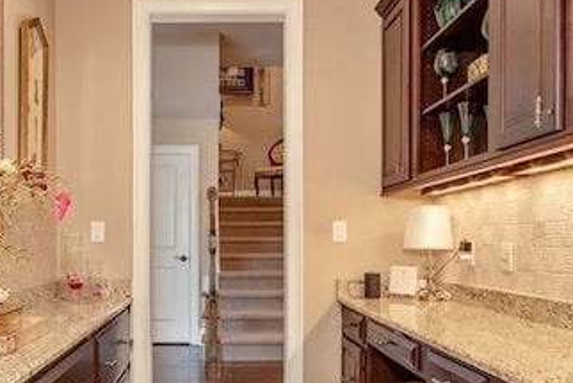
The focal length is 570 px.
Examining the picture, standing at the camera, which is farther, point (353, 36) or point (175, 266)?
point (175, 266)

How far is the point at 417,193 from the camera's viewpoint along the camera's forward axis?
342 centimetres

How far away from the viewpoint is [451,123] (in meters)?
2.95

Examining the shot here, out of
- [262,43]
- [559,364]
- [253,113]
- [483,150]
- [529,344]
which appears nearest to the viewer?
[559,364]

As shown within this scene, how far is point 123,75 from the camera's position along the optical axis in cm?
342

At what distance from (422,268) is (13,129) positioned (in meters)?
2.36

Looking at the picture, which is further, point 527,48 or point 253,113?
point 253,113

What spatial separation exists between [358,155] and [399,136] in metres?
0.36

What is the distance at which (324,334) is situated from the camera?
3.43 metres

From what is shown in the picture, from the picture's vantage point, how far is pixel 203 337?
555 centimetres

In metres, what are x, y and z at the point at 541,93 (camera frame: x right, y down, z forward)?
(0.77, -0.29, 1.86)

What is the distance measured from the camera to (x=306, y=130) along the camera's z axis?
3.50 m

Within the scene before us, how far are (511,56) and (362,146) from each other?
4.99ft

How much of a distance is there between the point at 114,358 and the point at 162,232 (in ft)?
12.4

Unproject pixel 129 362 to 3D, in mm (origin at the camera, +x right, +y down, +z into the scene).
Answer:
(-886, 960, 3075)

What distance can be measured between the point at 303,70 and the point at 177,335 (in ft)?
12.0

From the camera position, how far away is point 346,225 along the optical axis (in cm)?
347

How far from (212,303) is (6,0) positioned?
3341mm

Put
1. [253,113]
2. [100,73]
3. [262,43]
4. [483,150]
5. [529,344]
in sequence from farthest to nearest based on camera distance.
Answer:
[253,113] > [262,43] > [100,73] > [483,150] > [529,344]

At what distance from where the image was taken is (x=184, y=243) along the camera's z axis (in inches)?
248

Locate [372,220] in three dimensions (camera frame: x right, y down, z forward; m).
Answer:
(0.51, 0.18, 3.50)

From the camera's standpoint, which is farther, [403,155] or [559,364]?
[403,155]

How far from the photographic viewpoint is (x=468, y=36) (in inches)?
113
